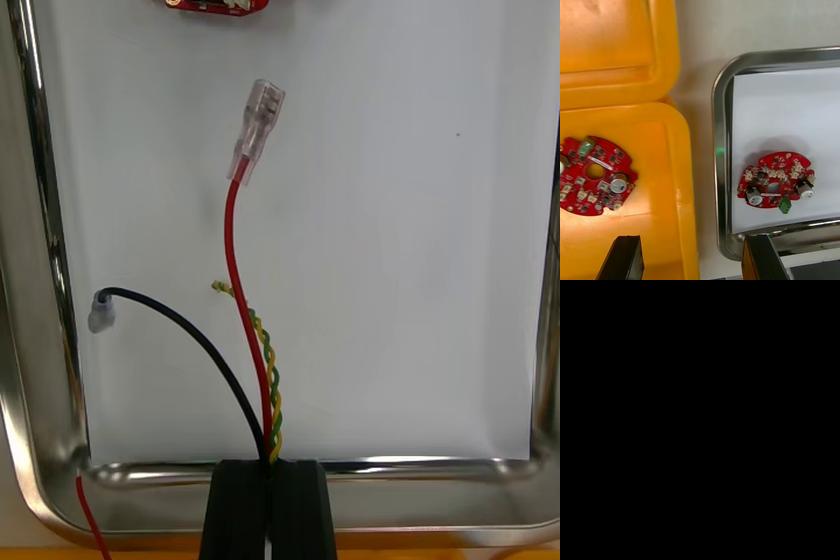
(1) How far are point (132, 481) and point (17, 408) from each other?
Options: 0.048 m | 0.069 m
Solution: 0.069 m
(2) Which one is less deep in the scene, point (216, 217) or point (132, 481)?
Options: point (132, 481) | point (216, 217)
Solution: point (216, 217)
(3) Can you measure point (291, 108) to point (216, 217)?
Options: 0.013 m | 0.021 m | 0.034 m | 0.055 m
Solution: 0.055 m
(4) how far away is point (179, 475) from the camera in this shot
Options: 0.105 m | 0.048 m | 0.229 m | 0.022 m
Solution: 0.229 m
